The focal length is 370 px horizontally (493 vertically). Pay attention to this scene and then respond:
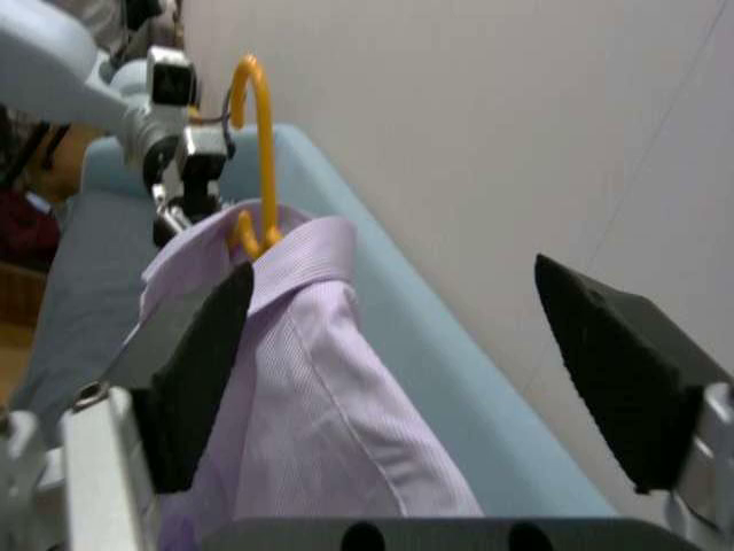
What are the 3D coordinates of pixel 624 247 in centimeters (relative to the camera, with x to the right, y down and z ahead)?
(36.7, -3.3, 52.2)

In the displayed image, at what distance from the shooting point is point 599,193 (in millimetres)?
554

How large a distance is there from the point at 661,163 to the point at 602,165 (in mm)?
72

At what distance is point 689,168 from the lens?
18.51 inches

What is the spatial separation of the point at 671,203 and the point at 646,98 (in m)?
0.12

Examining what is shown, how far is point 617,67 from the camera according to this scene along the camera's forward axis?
21.55 inches

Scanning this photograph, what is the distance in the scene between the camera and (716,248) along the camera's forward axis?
44.1cm

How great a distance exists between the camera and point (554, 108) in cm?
62.0

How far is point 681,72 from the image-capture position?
1.592 ft

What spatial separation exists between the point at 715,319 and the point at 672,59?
0.862ft

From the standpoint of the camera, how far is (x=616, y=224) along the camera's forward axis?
533 mm

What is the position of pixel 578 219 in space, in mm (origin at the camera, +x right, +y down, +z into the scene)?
(332, -68, 574)

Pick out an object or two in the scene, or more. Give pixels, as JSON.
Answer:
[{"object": "shirt", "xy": [311, 402]}, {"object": "hanger hook", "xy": [266, 140]}]

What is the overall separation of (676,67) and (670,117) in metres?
0.05

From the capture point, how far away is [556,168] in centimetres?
60.9
